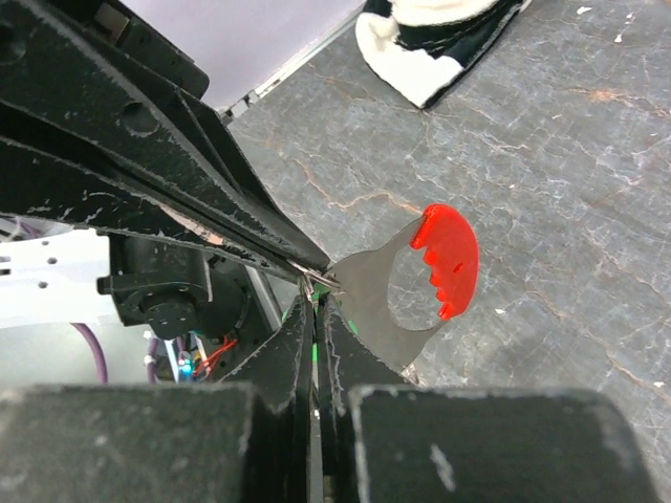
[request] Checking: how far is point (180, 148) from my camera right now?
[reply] 123 mm
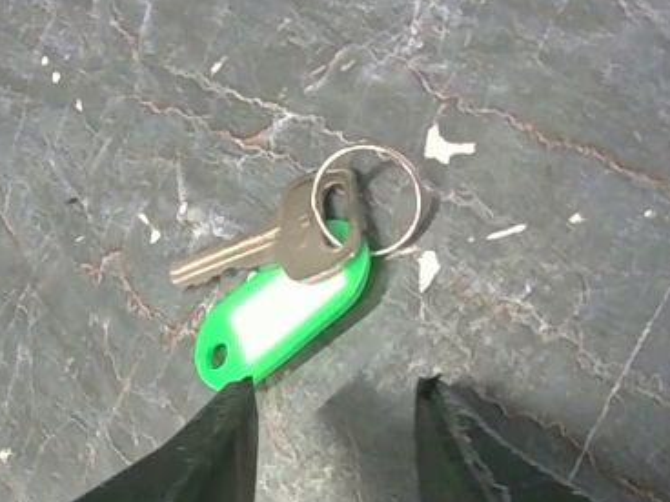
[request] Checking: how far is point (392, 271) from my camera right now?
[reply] 161 mm
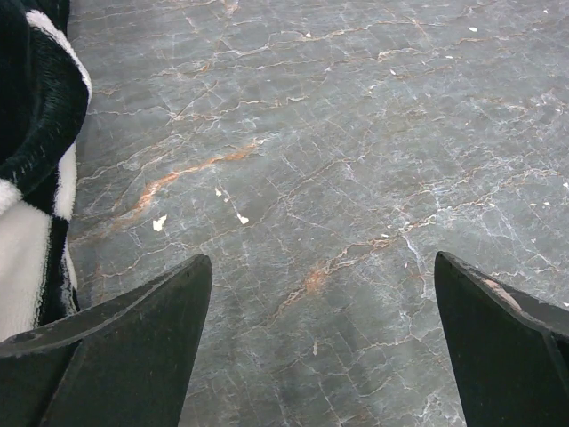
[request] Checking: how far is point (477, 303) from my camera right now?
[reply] 102 mm
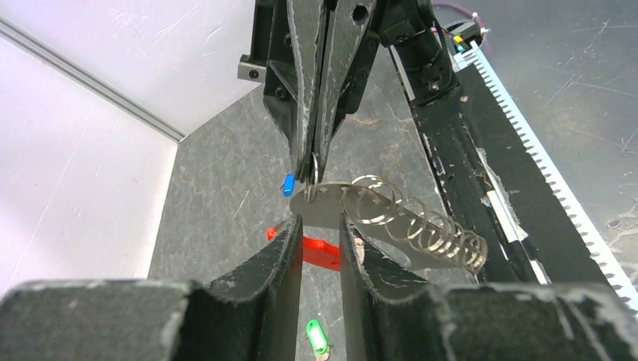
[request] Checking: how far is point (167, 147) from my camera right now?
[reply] 1022 mm
